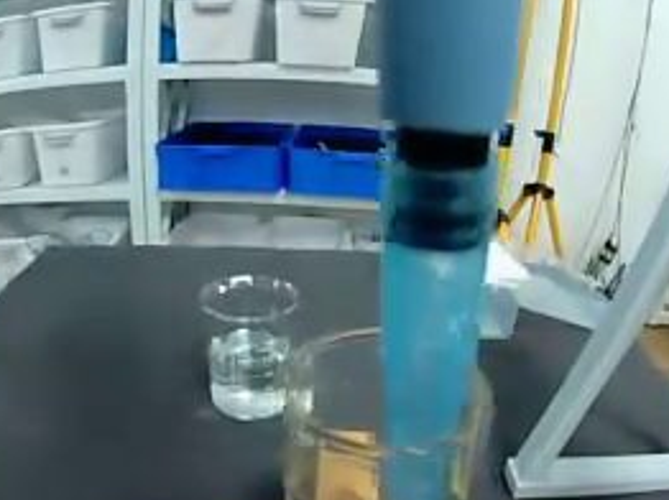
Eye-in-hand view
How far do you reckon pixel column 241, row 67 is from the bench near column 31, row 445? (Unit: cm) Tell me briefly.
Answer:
Estimated: 149.7 cm.
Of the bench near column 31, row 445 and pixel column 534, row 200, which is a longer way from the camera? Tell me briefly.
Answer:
Pixel column 534, row 200 is the farther one.
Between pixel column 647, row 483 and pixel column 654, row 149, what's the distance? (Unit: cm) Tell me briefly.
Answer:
My estimate is 250.4 cm.
